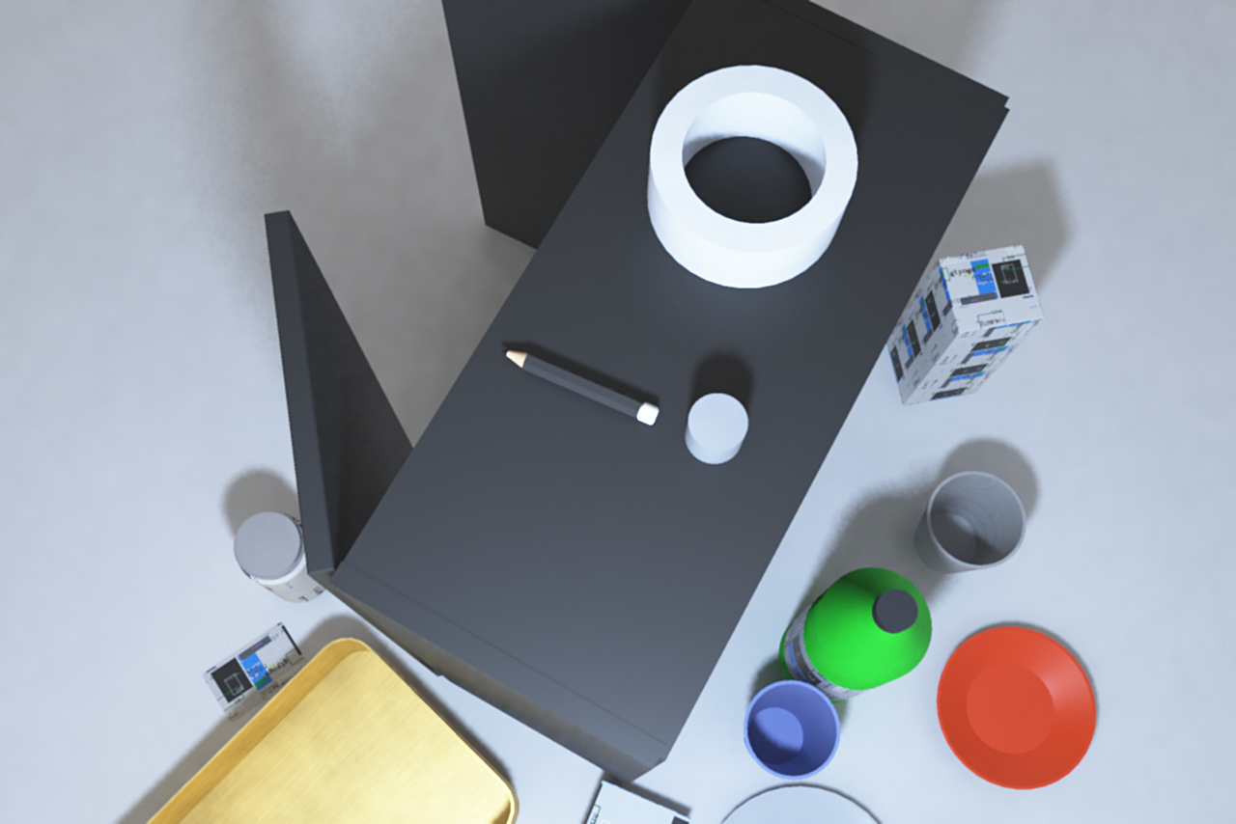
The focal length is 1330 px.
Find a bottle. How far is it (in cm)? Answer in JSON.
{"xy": [857, 635], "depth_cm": 98.5}
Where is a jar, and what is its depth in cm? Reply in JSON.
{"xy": [275, 556], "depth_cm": 113.0}
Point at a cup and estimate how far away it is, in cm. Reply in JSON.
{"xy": [792, 729], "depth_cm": 122.4}
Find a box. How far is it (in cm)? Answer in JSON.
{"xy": [964, 323], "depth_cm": 111.3}
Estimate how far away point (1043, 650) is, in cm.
123.6
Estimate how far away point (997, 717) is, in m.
1.23
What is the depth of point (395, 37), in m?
1.43
